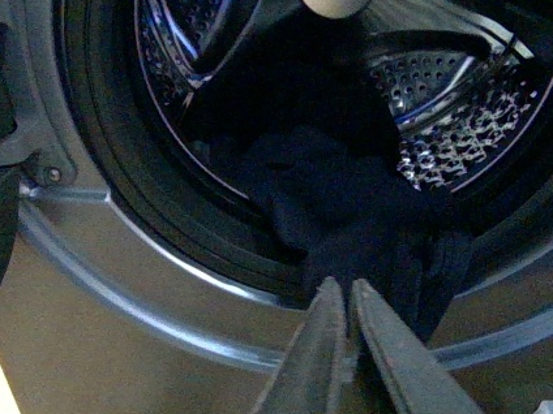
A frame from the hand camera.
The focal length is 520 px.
depth at the spot at pixel (x=519, y=228) ... 394 mm
lens-to-spot at pixel (x=527, y=399) distance ... 478 mm
3D distance between the spot at pixel (x=527, y=399) and the spot at pixel (x=436, y=267) ... 191 mm
